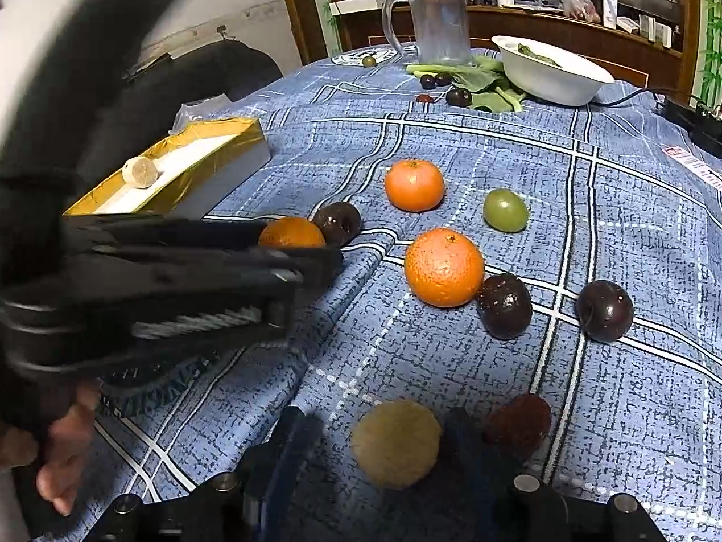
<question>Which side of the tan fruit near 394,441, right or left, should a spoon go if it must sit between the tan fruit near 394,441 and the green fruit near 505,209 in the picture?</question>
<answer>Right</answer>
<question>If someone wrongly assumed the green fruit near 505,209 and the tan fruit near 394,441 were equally far from the camera, would they underestimate or overestimate how big the tan fruit near 394,441 is compared with the green fruit near 505,209?</question>
<answer>Overestimate</answer>
<question>After spinning the image half a turn, is the green fruit near 505,209 on the right-hand side?</question>
<answer>No</answer>
<question>If you moved straight from the lens to each object at the same pace, which trip, to the tan fruit near 394,441 or the green fruit near 505,209, would be quicker?</question>
<answer>The tan fruit</answer>
<question>To fix the centring error on the white bowl near 571,83, should the camera be rotated right or left?</question>
<answer>Right</answer>
